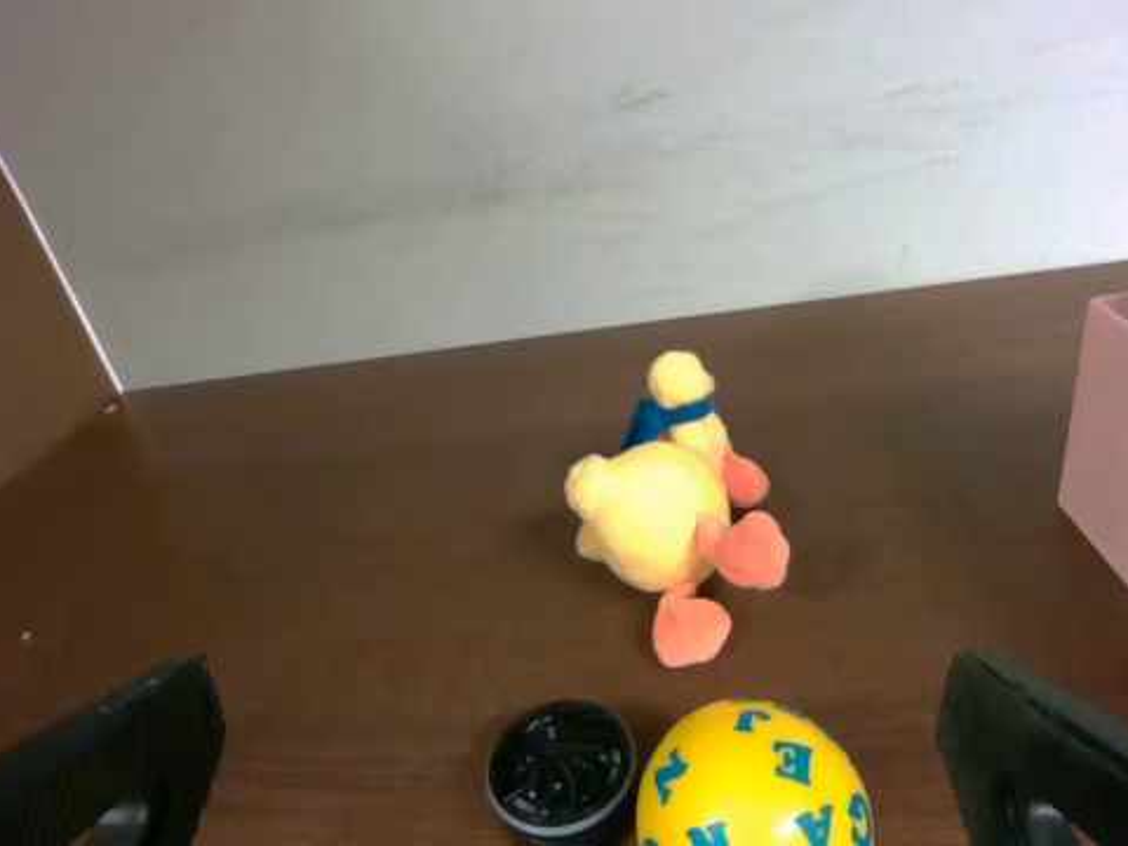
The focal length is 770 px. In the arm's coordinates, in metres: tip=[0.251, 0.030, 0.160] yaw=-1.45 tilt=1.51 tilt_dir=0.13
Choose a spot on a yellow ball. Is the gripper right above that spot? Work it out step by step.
Yellow ball: pixel (753, 779)
Going straight down, the gripper lands: below the picture
Gap right in the picture ≈ 0.026 m
Gap up in the picture ≈ 0.068 m
Picture right, in the arm's axes = (cos(yaw), sin(yaw)) = (cos(-1.45), sin(-1.45)) = (0.121, -0.993)
Picture up, in the arm's axes = (-sin(yaw), cos(yaw)) = (0.993, 0.121)
Move = gap right × picture right + gap up × picture up = 0.026 × (0.121, -0.993) + 0.068 × (0.993, 0.121) = (0.071, -0.018) m
Target = tip + move = (0.251, 0.030) + (0.071, -0.018) = (0.322, 0.012) m
Distance to move = √(0.071² + (-0.018)²) = 0.073 m
Lined up (within 0.02 m)? 0.073 ≥ 0.02, so no
